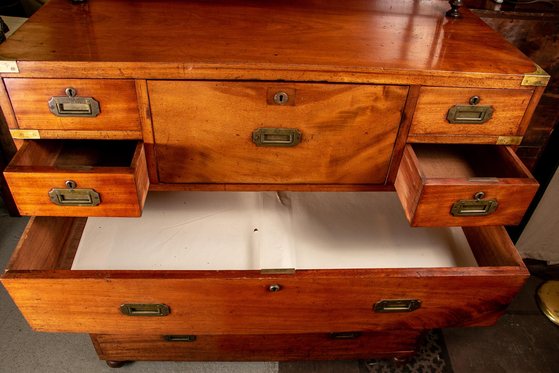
Q1. Now find how far the large deep drawer at (256, 345) is from the open small drawer at (79, 178). Tell me briefly.
A1. Best guess: 0.6 meters.

Q2. Please tell me how long the large deep drawer at (256, 345) is. Tell me briefly.
A2. Roughly 0.8 meters.

Q3. So how far away from us is the open small drawer at (79, 178) in this picture? Tell me briefly.
A3. Roughly 1.2 meters from the viewpoint.

